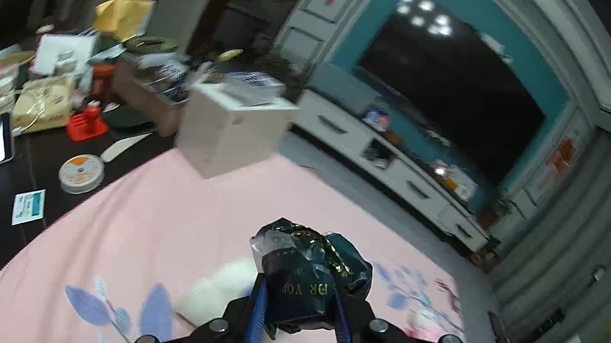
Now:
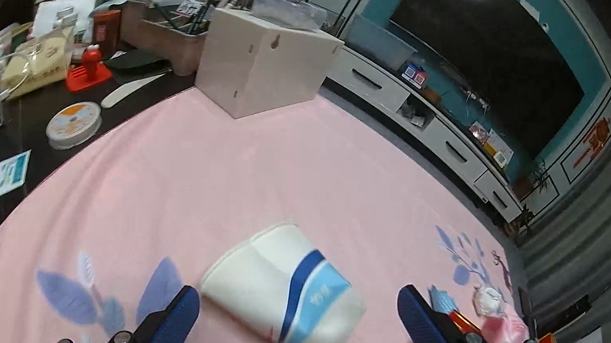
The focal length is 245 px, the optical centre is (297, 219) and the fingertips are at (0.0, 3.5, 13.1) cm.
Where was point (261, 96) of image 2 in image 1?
[228, 160]
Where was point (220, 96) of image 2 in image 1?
[195, 158]
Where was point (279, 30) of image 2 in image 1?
[240, 110]
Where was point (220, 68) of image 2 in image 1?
[195, 136]
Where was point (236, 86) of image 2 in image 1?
[206, 154]
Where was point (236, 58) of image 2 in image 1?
[207, 130]
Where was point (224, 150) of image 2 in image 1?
[199, 206]
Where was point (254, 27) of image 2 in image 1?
[220, 108]
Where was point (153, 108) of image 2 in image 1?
[144, 166]
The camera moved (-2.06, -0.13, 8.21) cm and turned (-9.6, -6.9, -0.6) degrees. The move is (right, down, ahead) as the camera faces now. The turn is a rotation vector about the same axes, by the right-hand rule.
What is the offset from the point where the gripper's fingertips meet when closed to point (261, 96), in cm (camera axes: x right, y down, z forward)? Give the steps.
In image 1: (228, 160)
Lens distortion: too large to triangulate
Depth ≈ 27.4 cm
Right of the camera ≈ -4.5 cm
Down from the camera ≈ -15.3 cm
From the fingertips = (right, down, depth) - fingertips = (-4.5, -15.3, 27.4) - (0.0, 3.5, 13.1) = (-4.5, -18.8, 14.3) cm
Is that point where the fingertips would close? no
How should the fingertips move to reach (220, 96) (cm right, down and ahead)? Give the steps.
In image 1: (195, 158)
Lens distortion: too large to triangulate
Depth ≈ 26.3 cm
Right of the camera ≈ -9.4 cm
Down from the camera ≈ -15.1 cm
From the fingertips = (right, down, depth) - fingertips = (-9.4, -15.1, 26.3) - (0.0, 3.5, 13.1) = (-9.4, -18.6, 13.2) cm
Is that point where the fingertips would close? no
